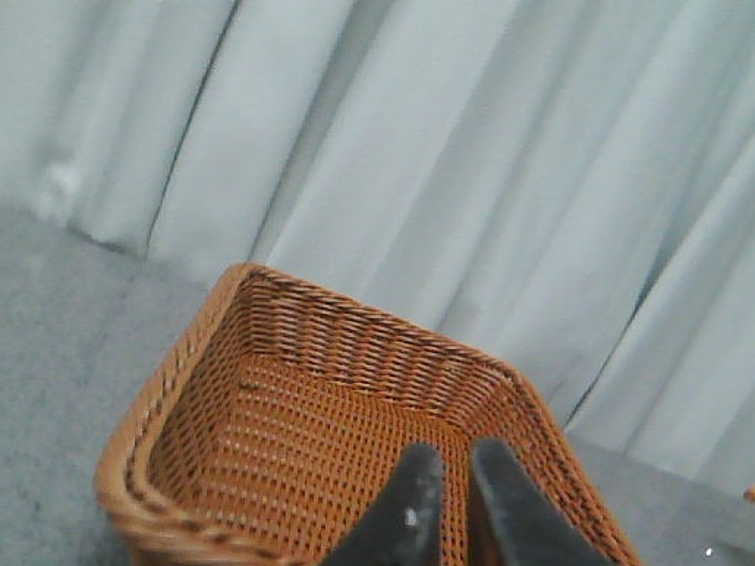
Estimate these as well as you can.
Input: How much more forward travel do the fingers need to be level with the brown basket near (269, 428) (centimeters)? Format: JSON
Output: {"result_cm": 29}
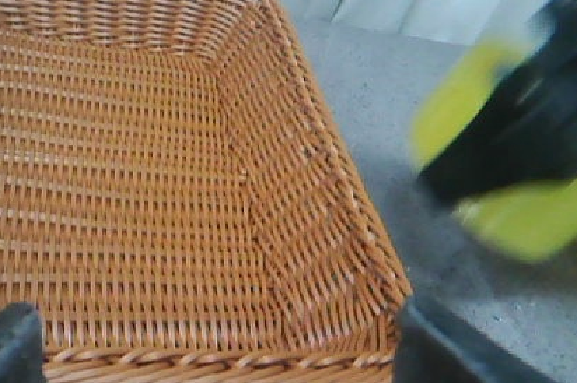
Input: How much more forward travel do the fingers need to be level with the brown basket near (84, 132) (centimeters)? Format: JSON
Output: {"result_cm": 30}
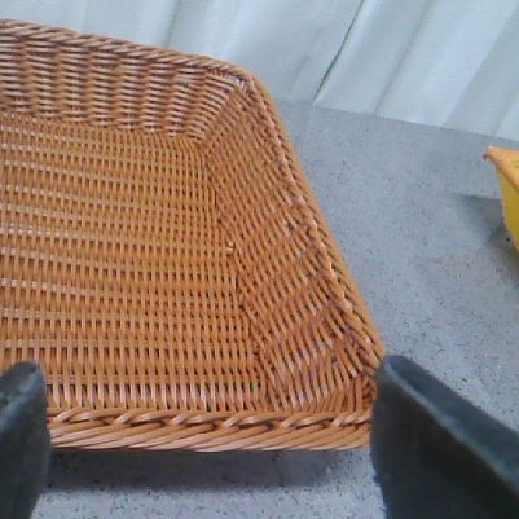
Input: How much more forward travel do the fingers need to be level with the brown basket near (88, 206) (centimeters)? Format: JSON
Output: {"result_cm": 30}
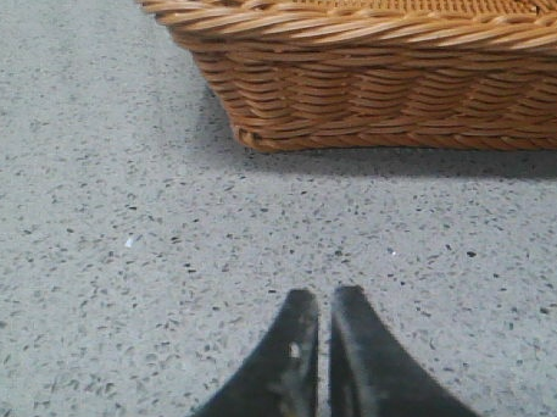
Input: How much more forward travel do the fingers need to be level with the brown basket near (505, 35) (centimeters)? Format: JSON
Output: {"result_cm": 10}
